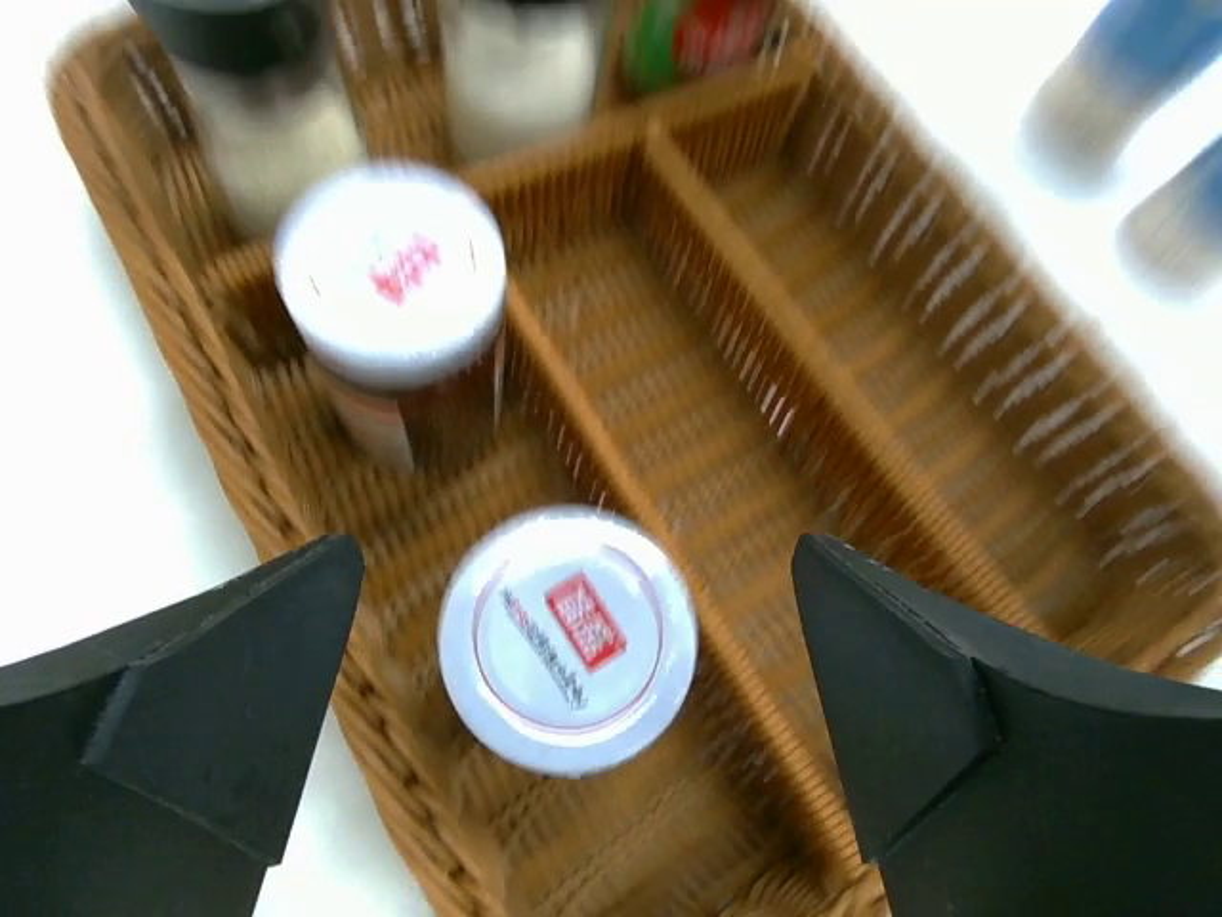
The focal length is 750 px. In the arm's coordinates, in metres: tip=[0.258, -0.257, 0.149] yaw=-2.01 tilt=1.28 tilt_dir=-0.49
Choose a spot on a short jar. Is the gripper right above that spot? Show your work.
Short jar: pixel (566, 635)
Going straight down, the gripper lands at: (555, 592)
Error right in the image ~ 0.002 m
Error up in the image ~ -0.010 m
Image right, in the arm's axes = (cos(yaw), sin(yaw)) = (cos(-2.01), sin(-2.01)) = (-0.425, -0.905)
Image up, in the arm's axes = (-sin(yaw), cos(yaw)) = (0.905, -0.425)
Move = error right * image right + error up * image up = 0.002 * (-0.425, -0.905) + (-0.010) * (0.905, -0.425) = (-0.010, 0.002) m
Target = tip + move = (0.258, -0.257) + (-0.010, 0.002) = (0.248, -0.255) m
Length of the move = sqrt((-0.010)**2 + 0.002**2) = 0.010 m
Lined up (within 0.02 m)? 0.010 < 0.02, so yes
